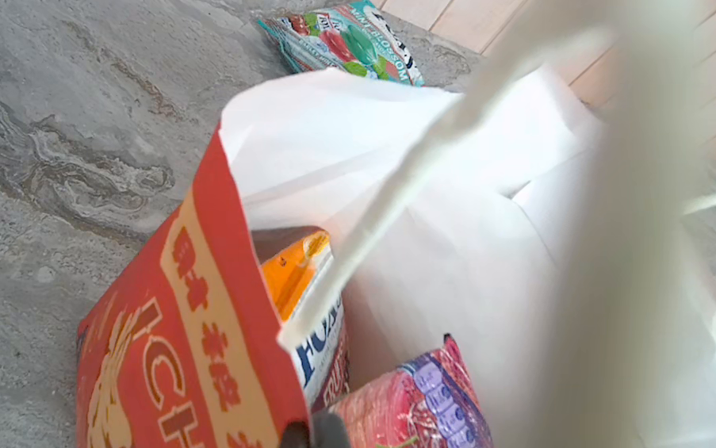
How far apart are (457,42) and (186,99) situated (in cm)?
37.1

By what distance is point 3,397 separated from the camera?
30.1cm

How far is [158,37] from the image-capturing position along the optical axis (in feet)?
1.457

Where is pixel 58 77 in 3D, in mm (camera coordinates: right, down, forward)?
(-234, -106, 385)

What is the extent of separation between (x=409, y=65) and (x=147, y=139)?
0.902ft

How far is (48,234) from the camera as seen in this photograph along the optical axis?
1.122ft

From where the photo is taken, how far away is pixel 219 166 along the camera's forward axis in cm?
11.4

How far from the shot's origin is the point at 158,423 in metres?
0.149

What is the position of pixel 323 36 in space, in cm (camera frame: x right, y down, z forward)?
(-3.5, -17.1, 50.2)

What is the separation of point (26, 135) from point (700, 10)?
2.315 feet

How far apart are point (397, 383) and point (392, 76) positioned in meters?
0.354

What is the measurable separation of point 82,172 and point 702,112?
0.773 metres

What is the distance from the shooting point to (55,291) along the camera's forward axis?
33.3cm

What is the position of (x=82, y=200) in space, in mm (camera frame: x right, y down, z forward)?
(-195, -16, 361)

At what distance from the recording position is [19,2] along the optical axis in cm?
39.2

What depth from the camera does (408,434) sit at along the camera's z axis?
0.715 ft

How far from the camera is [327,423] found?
9.5 cm
